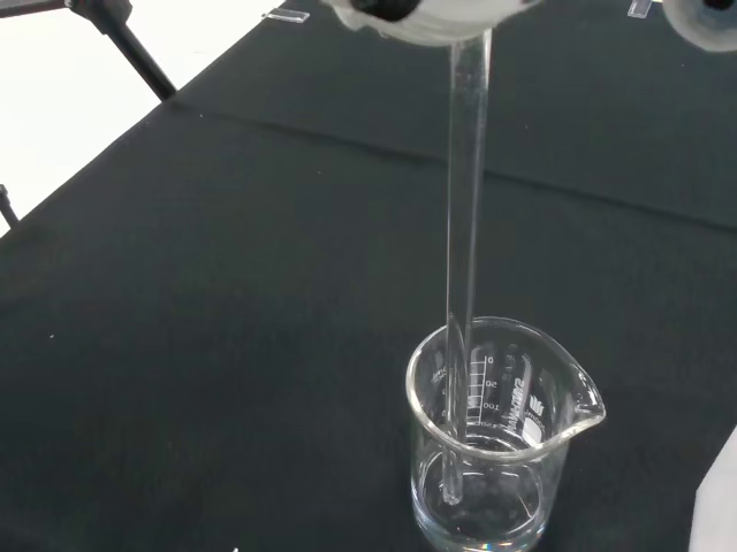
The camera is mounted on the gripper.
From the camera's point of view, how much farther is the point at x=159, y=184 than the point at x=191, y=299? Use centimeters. roughly 9.1cm
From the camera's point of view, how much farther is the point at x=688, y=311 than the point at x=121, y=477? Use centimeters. roughly 6.4cm
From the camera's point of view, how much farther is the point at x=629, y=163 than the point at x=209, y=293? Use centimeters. roughly 7.7cm
